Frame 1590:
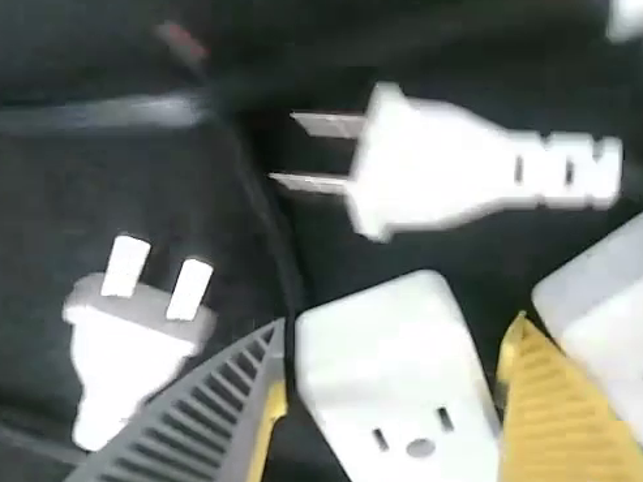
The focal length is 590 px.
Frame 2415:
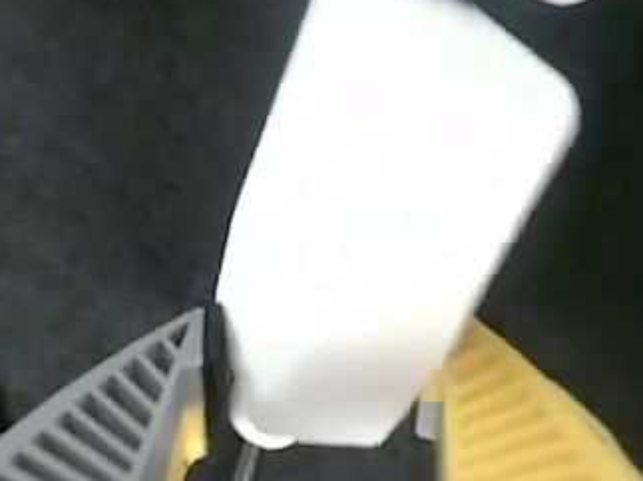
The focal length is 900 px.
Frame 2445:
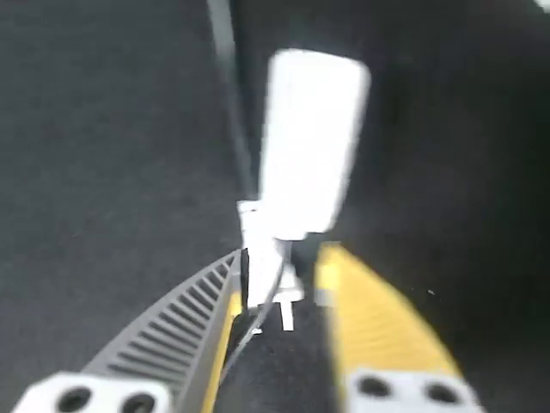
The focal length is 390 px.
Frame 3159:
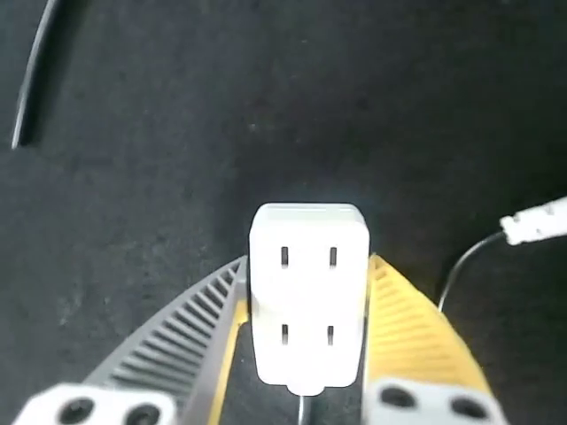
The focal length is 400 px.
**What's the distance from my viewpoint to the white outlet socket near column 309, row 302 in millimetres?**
105 mm.

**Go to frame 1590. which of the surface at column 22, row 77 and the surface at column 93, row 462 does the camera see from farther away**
The surface at column 22, row 77.

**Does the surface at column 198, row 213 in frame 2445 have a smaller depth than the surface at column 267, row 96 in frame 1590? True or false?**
False.

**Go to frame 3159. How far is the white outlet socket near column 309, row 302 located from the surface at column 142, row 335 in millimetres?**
42 mm.

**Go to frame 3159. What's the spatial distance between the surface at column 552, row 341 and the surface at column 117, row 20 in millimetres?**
150 mm.

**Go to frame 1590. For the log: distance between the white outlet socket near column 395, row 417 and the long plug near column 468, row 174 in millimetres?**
45 mm.

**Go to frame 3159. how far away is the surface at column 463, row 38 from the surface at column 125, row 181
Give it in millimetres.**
97 mm.

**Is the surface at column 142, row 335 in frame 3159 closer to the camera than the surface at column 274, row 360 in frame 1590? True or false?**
True.

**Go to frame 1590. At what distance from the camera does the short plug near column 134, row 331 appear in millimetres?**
110 mm.

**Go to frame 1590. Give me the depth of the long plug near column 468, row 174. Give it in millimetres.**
94 mm.

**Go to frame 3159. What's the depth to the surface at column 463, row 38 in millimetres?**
98 mm.

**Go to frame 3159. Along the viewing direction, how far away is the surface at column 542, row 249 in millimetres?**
110 mm.

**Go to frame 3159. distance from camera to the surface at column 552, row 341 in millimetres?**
118 mm.

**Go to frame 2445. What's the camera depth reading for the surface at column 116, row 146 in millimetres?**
137 mm.

